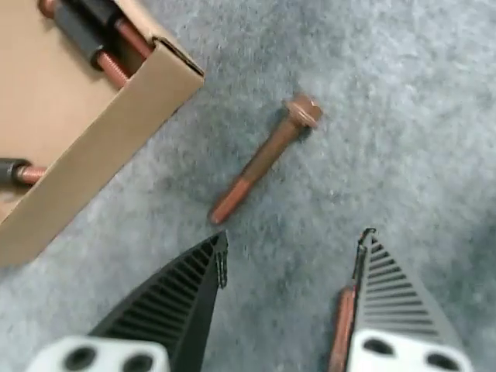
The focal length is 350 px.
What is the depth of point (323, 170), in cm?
16.6
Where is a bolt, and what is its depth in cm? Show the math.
Pixel: (267, 156)
Edges: (214, 204), (314, 100)
Apparent size = √((314 − 214)² + (204 − 100)²) = 144 px
True size ≈ 7.0 cm
Distance from the camera = focal length × true size ÷ apparent size = 350 × 7.0 ÷ 144 = 17.0 cm
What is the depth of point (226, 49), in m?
0.178
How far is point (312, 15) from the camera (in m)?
0.167
